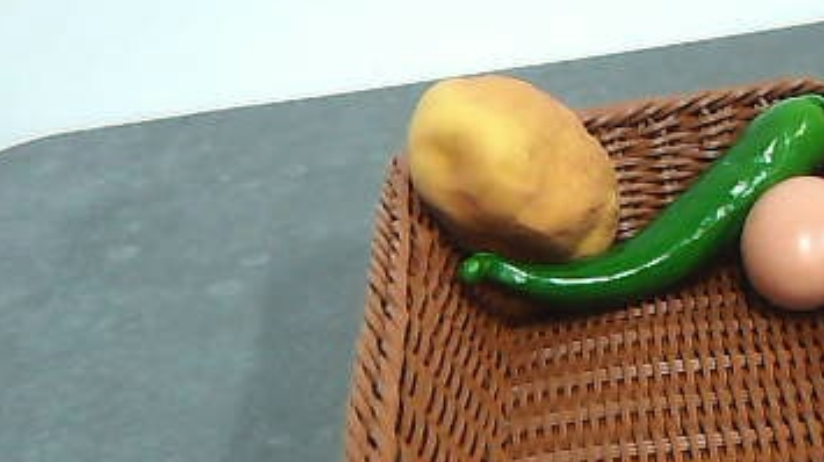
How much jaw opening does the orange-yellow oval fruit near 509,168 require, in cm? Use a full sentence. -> The estimated width of the orange-yellow oval fruit near 509,168 is 7 cm.
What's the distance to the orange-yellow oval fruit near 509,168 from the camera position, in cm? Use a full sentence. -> Measured from the camera, the orange-yellow oval fruit near 509,168 is 36 cm away.
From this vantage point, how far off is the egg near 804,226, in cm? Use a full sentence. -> The depth of the egg near 804,226 is 36 cm.
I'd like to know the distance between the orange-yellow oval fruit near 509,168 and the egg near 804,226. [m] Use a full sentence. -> A straight line from the orange-yellow oval fruit near 509,168 to the egg near 804,226 would be 0.10 m long.
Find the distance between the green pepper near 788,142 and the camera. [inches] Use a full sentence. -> Looking through the camera, the green pepper near 788,142 is about 16 in away.
